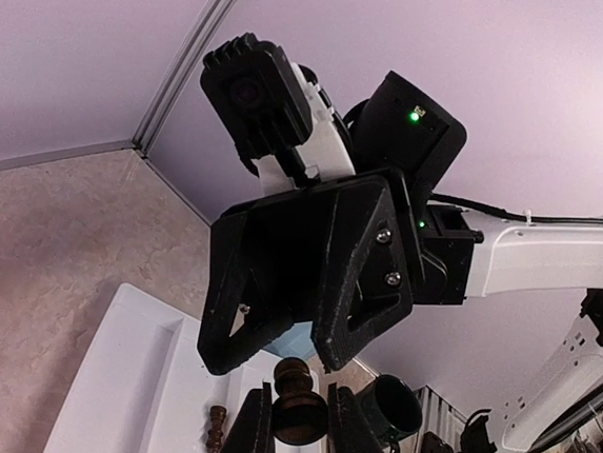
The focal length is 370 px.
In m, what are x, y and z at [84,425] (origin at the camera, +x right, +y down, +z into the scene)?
(-0.191, 0.177, 0.258)

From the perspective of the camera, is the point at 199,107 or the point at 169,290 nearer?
the point at 169,290

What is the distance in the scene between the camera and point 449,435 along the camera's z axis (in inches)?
21.82

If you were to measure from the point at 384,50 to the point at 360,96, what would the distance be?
83 mm

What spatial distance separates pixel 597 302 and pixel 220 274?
36.6cm

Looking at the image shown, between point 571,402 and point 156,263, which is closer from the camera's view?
point 571,402

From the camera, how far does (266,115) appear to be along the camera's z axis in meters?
0.152

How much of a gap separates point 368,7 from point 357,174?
1.484 ft

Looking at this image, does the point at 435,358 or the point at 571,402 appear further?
the point at 435,358

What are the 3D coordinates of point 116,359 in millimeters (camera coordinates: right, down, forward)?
(-188, 137, 331)

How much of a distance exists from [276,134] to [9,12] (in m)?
0.388

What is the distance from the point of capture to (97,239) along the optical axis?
433mm

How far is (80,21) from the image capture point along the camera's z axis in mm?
375

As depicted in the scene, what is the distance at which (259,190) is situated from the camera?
647 mm

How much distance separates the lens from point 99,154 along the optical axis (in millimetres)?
563

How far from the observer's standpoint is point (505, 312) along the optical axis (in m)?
0.545

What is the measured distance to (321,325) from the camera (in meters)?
0.113

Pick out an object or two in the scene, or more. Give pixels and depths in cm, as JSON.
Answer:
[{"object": "white tray", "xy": [113, 386], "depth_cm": 30.7}, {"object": "dark mug", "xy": [394, 408], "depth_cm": 44.7}]
